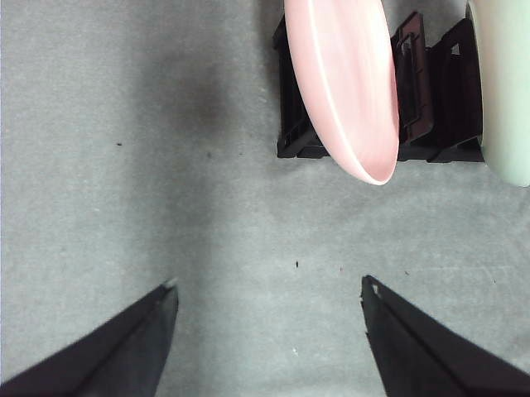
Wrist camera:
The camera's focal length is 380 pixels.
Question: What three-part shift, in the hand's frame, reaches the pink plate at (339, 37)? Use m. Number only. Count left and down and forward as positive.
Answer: (-0.056, -0.087, 0.235)

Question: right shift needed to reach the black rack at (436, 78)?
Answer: yes

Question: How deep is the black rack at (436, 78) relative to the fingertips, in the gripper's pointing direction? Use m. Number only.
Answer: 0.282

